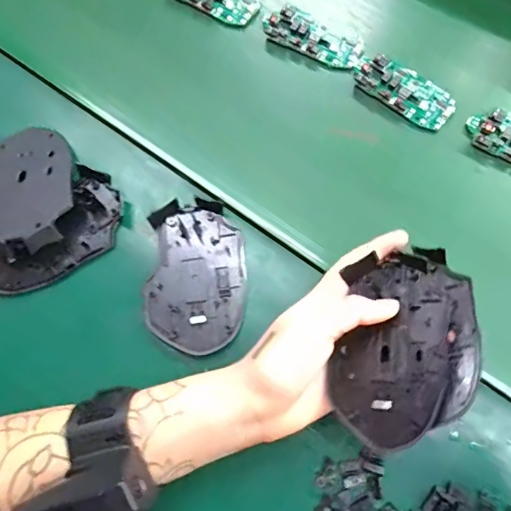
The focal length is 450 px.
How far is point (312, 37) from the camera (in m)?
0.417
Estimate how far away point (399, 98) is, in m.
0.404
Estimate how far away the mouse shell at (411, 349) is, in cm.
28.8
